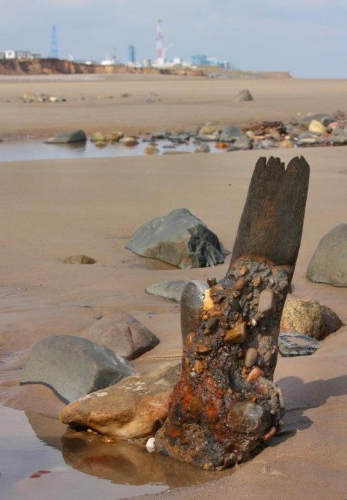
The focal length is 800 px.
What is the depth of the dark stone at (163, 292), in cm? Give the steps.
Opposite edges: (145, 289), (180, 299)
True size ≈ 27.3 cm
Size in pixels = √((180 - 145)² + (299 - 289)²) = 36 px
Distance from the camera = focal length × true size / size in pixels = 800 × 27.3 / 36 = 606.7 cm
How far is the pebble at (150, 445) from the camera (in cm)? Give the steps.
Opposite edges: (150, 437), (150, 452)
True size ≈ 6.8 cm
Size in pixels = 452 - 437 = 15 px
Distance from the camera = focal length × true size / size in pixels = 800 × 6.8 / 15 = 362.7 cm
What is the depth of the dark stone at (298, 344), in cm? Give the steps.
Opposite edges: (278, 344), (318, 346)
True size ≈ 23.6 cm
Size in pixels = √((318 - 278)² + (346 - 344)²) = 40 px
Distance from the camera = focal length × true size / size in pixels = 800 × 23.6 / 40 = 472.0 cm
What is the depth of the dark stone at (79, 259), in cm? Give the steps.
Opposite edges: (62, 260), (96, 260)
True size ≈ 29.2 cm
Size in pixels = 96 - 62 = 34 px
Distance from the camera = focal length × true size / size in pixels = 800 × 29.2 / 34 = 687.1 cm
